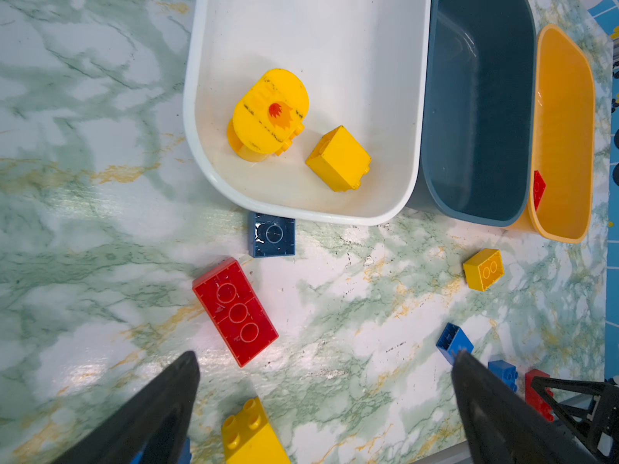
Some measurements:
Operator: Where in the image can you see a long red brick?
Robot: (x=235, y=311)
Operator: From the camera, how far is the dark blue brick @ (x=272, y=239)?
Robot: Estimated at 20.5 cm.
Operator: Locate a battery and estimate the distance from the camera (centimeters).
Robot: I don't see a battery.
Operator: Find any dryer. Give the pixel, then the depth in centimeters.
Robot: I can't find the dryer in this picture.
Operator: Range to the surface at (x=166, y=360)?
Robot: It's 19.3 cm away.
